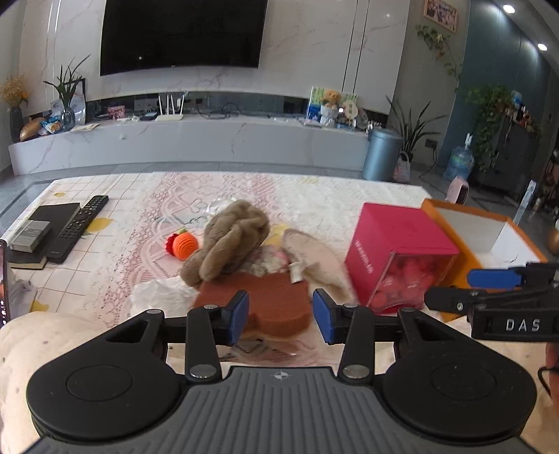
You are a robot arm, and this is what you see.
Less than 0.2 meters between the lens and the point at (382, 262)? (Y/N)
N
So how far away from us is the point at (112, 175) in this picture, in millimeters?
~579 millimeters
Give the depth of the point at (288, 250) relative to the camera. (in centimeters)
~32.5 centimeters
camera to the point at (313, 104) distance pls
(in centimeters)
~180.0 centimeters
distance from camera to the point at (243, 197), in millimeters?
~545 millimeters
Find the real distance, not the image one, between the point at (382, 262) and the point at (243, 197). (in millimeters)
~341 millimeters
